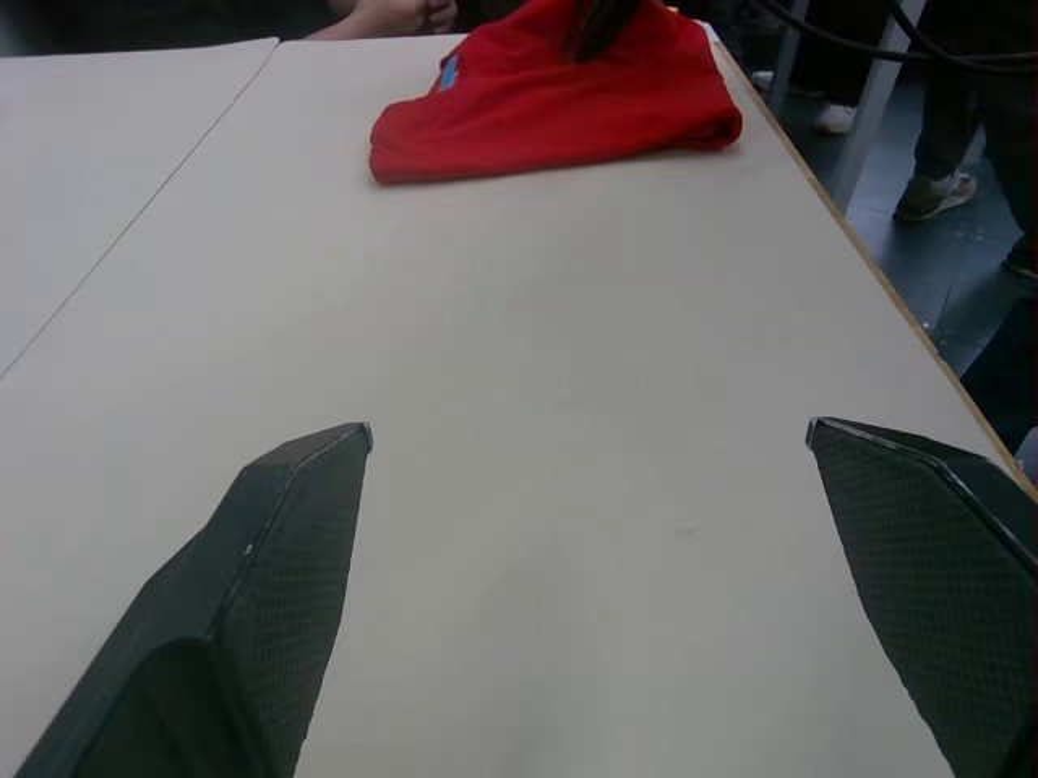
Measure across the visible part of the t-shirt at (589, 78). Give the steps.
Physical size ≈ 21.7 cm
Edge pixels: (406, 100), (715, 64)
Size in the image = √((715 − 406)² + (100 − 64)²) = 311 px
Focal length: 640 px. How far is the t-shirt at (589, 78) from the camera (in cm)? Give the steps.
Distance from the camera = focal length × physical size / size in the image = 640 × 21.7 / 311 = 44.7 cm
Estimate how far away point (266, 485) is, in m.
0.071
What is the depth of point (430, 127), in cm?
42.3
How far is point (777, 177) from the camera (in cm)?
38.0
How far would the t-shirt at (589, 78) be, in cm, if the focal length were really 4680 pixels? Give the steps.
Distance from the camera = focal length × physical size / size in the image = 4680 × 21.7 / 311 = 326.5 cm
